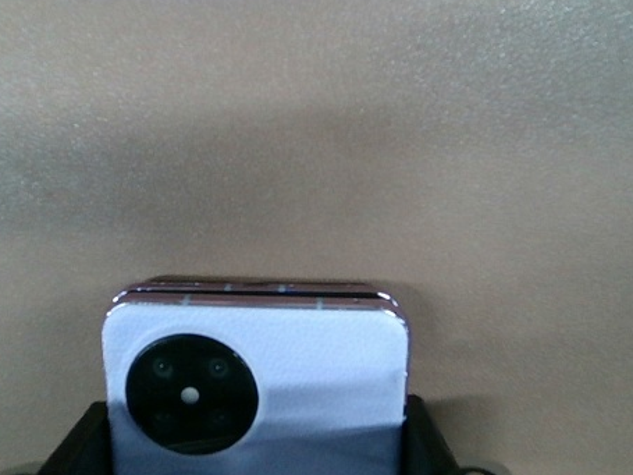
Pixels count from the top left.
Q1. Compute the norm of the vector from the pale lavender phone at (256, 369) to the surface at (29, 181).
A) 5 centimeters
B) 8 centimeters
A1. B

Q2. How far into the scene is the surface at (99, 99), counting from the camera?
A) 28 centimeters
B) 13 centimeters
A2. B

Q3. What is the Euclidean distance between the surface at (445, 453) and the surface at (99, 99)?
A) 17 centimeters
B) 12 centimeters
A3. B

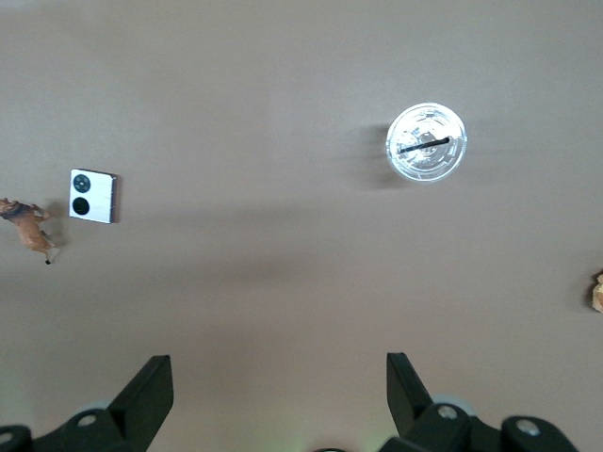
Q4. Compute the norm of the vector from the phone at (92, 197) to the lion statue at (28, 227).
A) 42 centimeters
B) 11 centimeters
C) 18 centimeters
D) 27 centimeters
A4. B

Q5. How far into the scene is the lion statue at (28, 227), counting from the camera?
A) 97 centimeters
B) 61 centimeters
A5. B

Q6. What is the Euclidean distance between the surface at (245, 123) and the surface at (90, 301)?
A) 175 centimeters
B) 347 centimeters
C) 45 centimeters
D) 88 centimeters
A6. C

